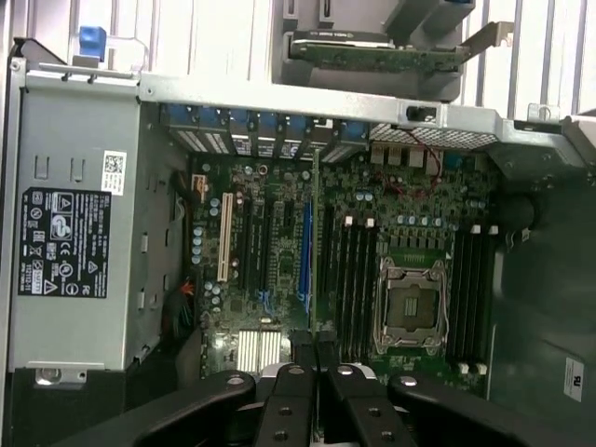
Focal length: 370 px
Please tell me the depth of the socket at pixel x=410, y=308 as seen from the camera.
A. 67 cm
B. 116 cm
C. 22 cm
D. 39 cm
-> D
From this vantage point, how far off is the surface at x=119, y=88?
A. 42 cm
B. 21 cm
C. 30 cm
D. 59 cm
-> B
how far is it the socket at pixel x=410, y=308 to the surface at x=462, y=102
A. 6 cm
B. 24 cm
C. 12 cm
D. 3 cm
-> B
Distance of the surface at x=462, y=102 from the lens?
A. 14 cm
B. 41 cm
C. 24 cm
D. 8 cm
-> B
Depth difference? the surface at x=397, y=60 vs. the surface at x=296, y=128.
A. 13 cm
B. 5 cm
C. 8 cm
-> C
